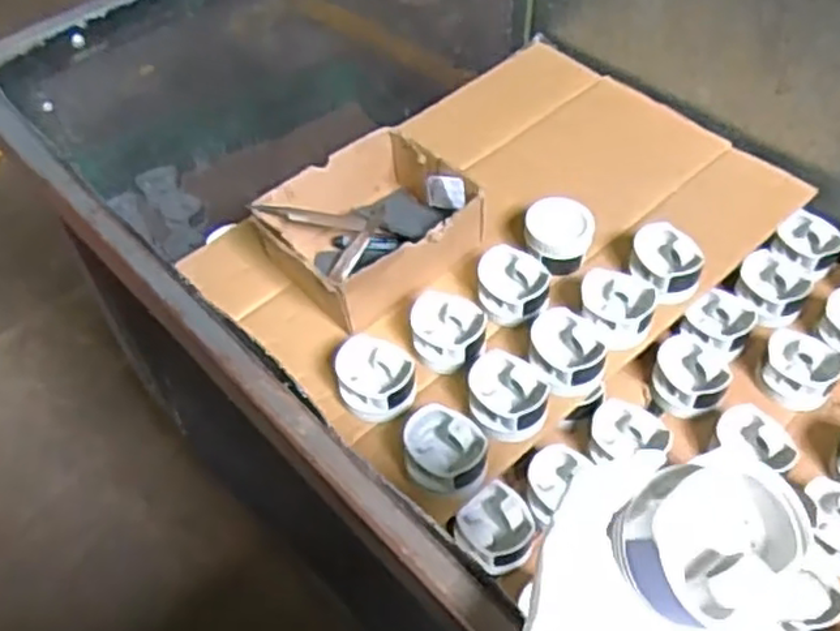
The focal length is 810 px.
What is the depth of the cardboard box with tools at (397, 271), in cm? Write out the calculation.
Endpoints: (290, 279), (451, 167)
True size ≈ 22.0 cm
Size in pixels = √((451 − 290)² + (279 − 167)²) = 196 px
Depth = focal length × true size / size in pixels = 810 × 22.0 / 196 = 90.9 cm
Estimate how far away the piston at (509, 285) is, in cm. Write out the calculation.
Endpoints: (507, 244), (507, 326)
True size ≈ 8.9 cm
Size in pixels = 326 − 244 = 82 px
Depth = focal length × true size / size in pixels = 810 × 8.9 / 82 = 87.9 cm
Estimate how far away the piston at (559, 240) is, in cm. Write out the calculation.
Endpoints: (560, 196), (560, 275)
True size ≈ 8.8 cm
Size in pixels = 275 − 196 = 79 px
Depth = focal length × true size / size in pixels = 810 × 8.8 / 79 = 90.2 cm
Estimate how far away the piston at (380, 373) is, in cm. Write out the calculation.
Endpoints: (371, 335), (372, 422)
True size ≈ 8.7 cm
Size in pixels = √((372 − 371)² + (422 − 335)²) = 87 px
Depth = focal length × true size / size in pixels = 810 × 8.7 / 87 = 81.0 cm
